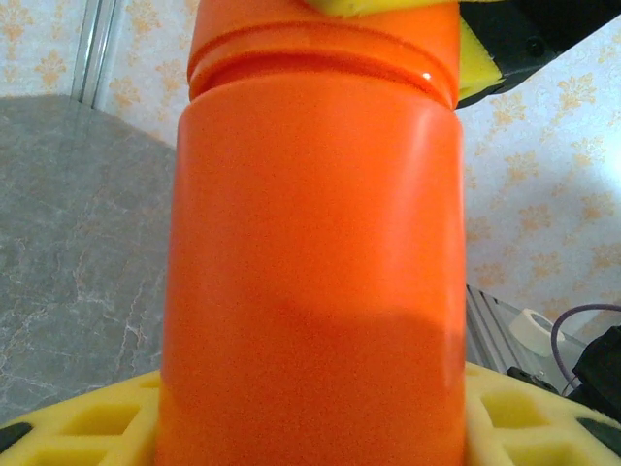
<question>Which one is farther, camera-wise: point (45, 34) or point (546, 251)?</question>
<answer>Point (546, 251).</answer>
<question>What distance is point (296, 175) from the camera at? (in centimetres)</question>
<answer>5.0 cm.</answer>
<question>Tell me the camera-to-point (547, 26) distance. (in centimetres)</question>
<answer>10.6 cm.</answer>
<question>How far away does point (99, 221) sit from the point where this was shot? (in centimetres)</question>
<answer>37.6 cm.</answer>
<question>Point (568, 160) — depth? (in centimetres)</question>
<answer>59.2 cm.</answer>
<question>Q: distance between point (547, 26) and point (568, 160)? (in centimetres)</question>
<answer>59.9 cm.</answer>
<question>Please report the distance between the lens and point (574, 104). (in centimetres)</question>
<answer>56.2 cm.</answer>
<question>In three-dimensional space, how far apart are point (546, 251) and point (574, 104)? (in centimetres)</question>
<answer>24.1 cm.</answer>
